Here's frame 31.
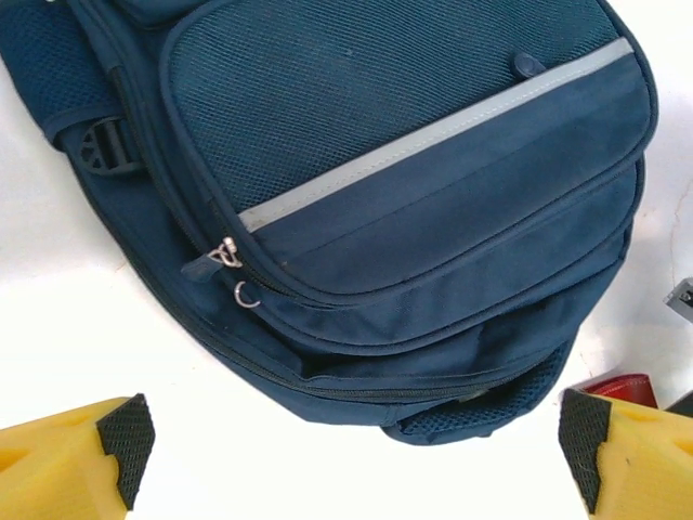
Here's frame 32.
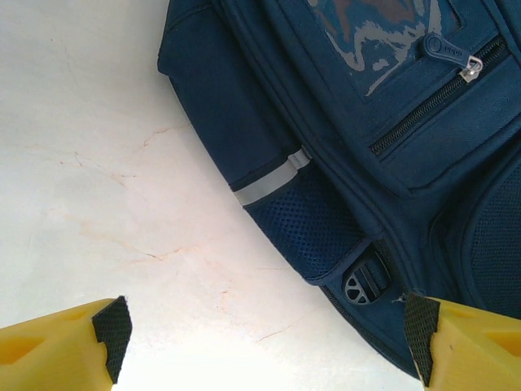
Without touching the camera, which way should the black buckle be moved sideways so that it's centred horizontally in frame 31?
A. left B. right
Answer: B. right
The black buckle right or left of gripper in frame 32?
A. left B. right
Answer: B. right
